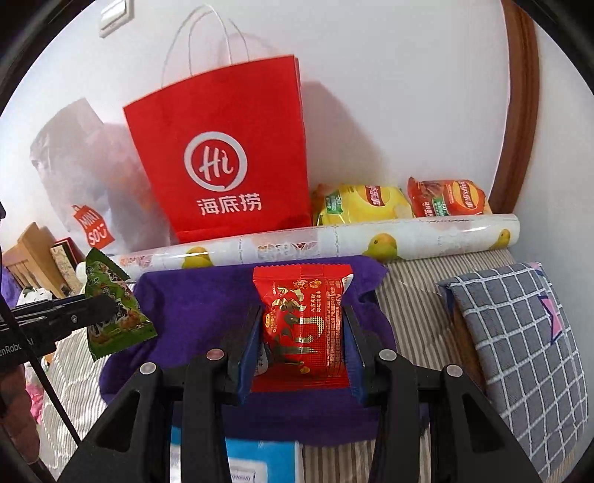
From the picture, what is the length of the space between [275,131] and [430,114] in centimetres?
30.4

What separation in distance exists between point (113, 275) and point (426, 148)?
0.505 m

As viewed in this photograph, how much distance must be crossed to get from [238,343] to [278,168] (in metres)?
0.230

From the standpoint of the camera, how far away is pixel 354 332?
0.090 meters

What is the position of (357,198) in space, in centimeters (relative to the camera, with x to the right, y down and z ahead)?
(8.9, -8.7, 35.1)

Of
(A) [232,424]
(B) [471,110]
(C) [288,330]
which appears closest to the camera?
(C) [288,330]

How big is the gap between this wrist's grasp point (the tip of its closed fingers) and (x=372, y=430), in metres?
0.132

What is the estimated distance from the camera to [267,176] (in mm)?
272

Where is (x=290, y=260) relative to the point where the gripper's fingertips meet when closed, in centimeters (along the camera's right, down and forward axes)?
(-1.5, -2.7, 16.0)

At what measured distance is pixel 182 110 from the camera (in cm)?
20.2

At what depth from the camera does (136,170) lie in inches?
11.52

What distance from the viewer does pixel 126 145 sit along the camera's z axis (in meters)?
0.270

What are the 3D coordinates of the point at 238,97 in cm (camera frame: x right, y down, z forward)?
(-6.9, -16.9, 20.0)

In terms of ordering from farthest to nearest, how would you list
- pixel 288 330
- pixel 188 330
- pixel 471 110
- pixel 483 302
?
pixel 471 110 > pixel 188 330 > pixel 483 302 > pixel 288 330

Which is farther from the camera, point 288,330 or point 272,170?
point 272,170

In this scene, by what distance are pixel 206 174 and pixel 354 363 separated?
0.904ft

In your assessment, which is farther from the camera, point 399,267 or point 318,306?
point 399,267

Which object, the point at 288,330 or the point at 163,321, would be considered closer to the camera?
the point at 288,330

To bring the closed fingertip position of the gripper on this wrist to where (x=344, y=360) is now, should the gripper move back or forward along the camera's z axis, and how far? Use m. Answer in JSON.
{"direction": "back", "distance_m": 0.032}

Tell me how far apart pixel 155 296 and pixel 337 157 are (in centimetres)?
38.0

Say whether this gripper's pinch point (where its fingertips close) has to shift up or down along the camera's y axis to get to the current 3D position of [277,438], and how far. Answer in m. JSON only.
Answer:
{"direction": "down", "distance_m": 0.106}

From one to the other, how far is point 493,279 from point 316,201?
301 mm

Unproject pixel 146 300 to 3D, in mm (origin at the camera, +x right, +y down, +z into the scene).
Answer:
(-224, 68, 270)

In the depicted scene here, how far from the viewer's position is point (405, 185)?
0.417 meters

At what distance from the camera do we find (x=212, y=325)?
10.41 inches

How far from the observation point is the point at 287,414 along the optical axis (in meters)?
0.182

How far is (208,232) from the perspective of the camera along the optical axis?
33.5 cm
